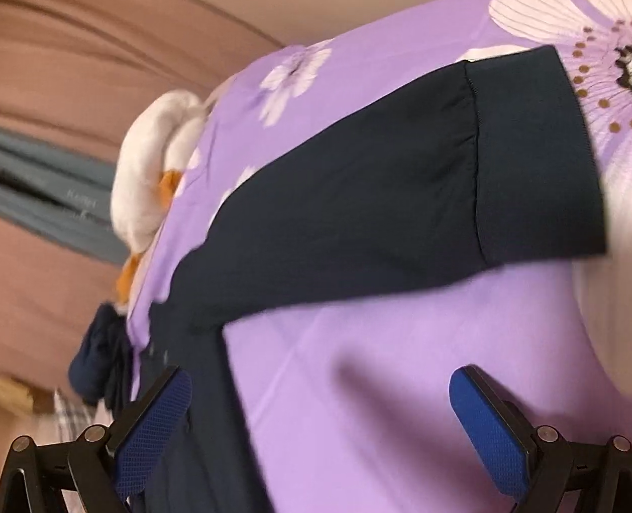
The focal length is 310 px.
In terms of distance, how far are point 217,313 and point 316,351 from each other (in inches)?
6.57

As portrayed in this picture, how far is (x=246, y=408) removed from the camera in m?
0.251

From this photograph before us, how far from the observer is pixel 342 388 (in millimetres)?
172

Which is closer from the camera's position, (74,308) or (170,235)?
(170,235)

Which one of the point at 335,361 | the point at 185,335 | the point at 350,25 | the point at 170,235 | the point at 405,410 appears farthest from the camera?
the point at 350,25

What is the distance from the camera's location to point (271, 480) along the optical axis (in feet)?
0.616

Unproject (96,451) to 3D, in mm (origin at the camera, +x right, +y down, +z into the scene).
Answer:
(-58, 50, 53)

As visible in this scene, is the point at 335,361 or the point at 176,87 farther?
the point at 176,87

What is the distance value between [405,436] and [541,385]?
7.0 cm

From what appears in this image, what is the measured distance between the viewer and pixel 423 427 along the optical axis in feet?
0.400

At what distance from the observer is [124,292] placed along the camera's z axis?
1011mm

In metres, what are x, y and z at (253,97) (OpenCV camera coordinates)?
(-0.139, -0.353, 0.611)

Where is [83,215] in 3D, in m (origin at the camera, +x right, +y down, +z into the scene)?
(-1.156, -0.226, 1.212)

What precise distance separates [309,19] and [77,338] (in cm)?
202.3

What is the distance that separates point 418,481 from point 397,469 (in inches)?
0.53

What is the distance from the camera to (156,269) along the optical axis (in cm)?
75.8

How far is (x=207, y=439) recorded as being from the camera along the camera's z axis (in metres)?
0.270

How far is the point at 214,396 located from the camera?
285mm

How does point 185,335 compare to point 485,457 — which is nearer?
point 485,457

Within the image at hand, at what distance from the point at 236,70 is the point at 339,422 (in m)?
1.542

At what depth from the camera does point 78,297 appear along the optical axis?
1322 mm

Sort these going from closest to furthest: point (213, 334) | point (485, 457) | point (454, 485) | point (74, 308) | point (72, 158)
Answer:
point (485, 457) < point (454, 485) < point (213, 334) < point (72, 158) < point (74, 308)

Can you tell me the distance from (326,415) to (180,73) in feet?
4.969
